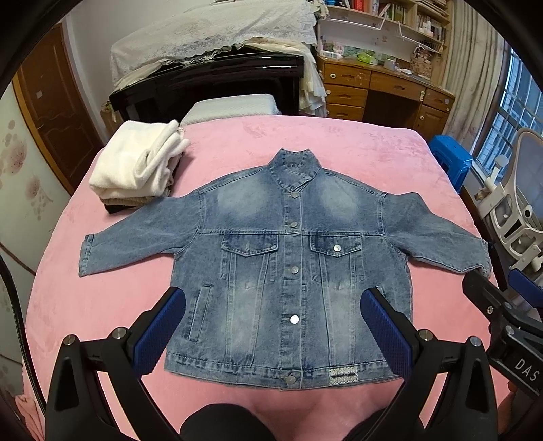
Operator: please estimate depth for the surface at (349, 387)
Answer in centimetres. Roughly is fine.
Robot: Its depth is about 29 cm.
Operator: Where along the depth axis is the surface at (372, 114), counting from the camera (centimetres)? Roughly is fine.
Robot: Looks like 133 cm.
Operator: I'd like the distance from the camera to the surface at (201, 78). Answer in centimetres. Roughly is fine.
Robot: 108 cm, roughly.
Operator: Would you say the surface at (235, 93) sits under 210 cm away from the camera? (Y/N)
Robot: Y
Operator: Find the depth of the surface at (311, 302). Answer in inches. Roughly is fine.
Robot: Maybe 15 in.
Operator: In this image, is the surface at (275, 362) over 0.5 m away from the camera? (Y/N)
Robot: N
